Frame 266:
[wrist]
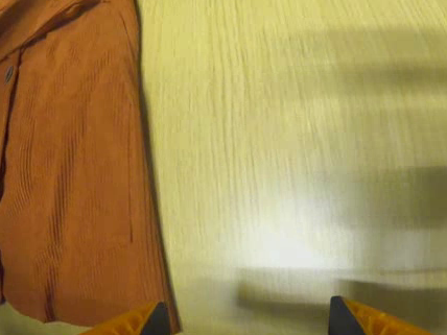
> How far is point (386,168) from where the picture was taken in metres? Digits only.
0.177
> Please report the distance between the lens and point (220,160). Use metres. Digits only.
0.221
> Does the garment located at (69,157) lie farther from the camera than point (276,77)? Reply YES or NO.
YES
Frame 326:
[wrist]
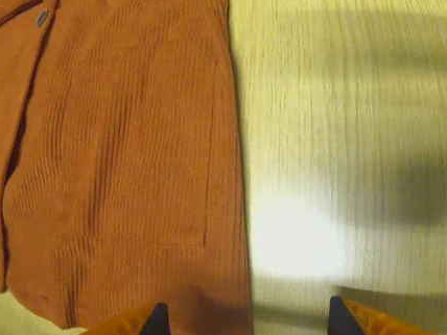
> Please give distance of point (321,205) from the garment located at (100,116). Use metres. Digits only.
0.162
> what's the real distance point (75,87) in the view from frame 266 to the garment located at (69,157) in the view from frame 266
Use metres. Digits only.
0.078
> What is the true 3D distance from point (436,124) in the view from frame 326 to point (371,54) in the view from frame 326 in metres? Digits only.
0.060
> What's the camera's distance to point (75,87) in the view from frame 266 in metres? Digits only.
0.285
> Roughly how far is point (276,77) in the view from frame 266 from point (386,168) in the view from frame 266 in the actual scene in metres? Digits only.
0.100
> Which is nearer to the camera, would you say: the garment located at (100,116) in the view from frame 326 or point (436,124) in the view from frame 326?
point (436,124) in the view from frame 326
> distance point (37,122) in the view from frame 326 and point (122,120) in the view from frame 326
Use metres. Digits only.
0.089
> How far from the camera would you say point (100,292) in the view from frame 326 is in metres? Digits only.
0.197
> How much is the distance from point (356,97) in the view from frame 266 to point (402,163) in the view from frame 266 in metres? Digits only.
0.054
